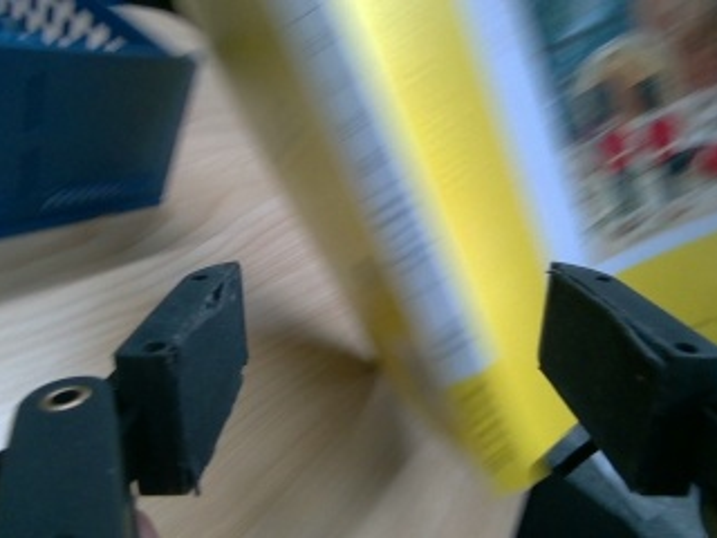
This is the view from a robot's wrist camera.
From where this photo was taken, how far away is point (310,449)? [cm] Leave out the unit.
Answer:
22.0
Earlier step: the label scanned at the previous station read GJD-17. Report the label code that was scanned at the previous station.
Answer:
GJD-17
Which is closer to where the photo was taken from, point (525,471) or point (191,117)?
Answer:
point (525,471)
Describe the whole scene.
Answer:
A black two-jawed gripper is over a light wooden surface, with a blurry yellow box-like item tilted between and beyond its jaws. The yellow item has a white strip of dark print and a picture with red and white areas on another face. A dark blue object sits at the upper left.
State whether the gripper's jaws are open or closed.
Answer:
The jaws are open, with a wide gap between them.
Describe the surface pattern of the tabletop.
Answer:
It has a pale, wavy wood-grain pattern.
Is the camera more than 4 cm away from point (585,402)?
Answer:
yes
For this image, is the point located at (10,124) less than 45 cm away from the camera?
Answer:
yes
